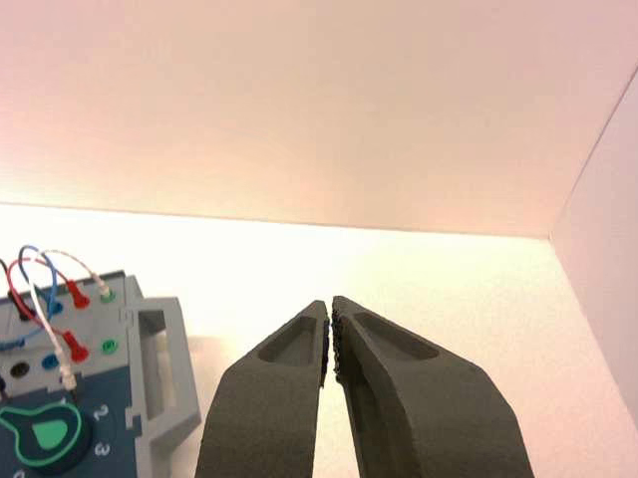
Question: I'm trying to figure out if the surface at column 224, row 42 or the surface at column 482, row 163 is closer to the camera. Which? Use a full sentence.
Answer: When the surface at column 224, row 42 and the surface at column 482, row 163 are compared by distance to the camera, the closer is the surface at column 224, row 42.

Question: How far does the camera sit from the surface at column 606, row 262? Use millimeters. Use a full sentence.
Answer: From where the picture was taken, the surface at column 606, row 262 is about 465 mm away.

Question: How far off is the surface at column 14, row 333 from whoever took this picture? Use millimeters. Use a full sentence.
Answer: The camera sees the surface at column 14, row 333 at a depth of 360 mm.

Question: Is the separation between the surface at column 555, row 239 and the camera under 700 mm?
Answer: Yes

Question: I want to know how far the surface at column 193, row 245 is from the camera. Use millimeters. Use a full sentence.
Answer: The camera is separated from the surface at column 193, row 245 by 560 mm.

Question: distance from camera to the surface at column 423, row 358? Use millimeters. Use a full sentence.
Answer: Looking through the camera, the surface at column 423, row 358 is about 92 mm away.

